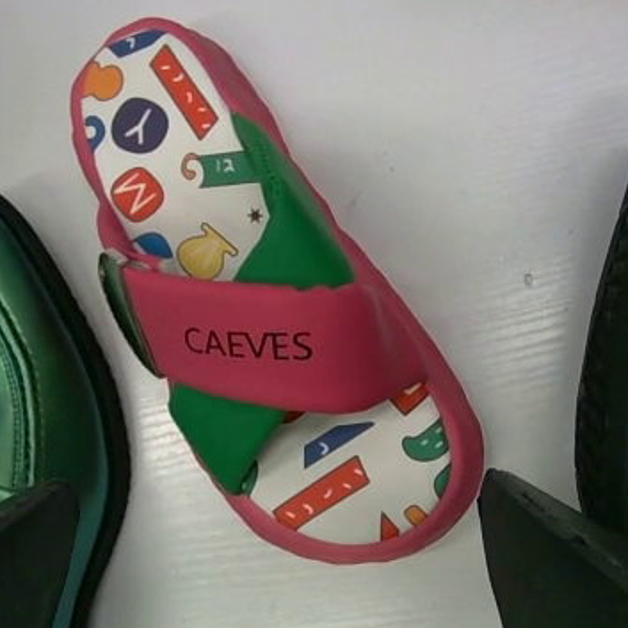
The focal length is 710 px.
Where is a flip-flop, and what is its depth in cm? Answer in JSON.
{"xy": [322, 410], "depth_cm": 23.3}
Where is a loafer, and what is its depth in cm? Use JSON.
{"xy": [2, 404], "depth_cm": 29.6}
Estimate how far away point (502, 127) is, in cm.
29.6
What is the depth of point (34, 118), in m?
0.355
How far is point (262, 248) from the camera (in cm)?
23.0
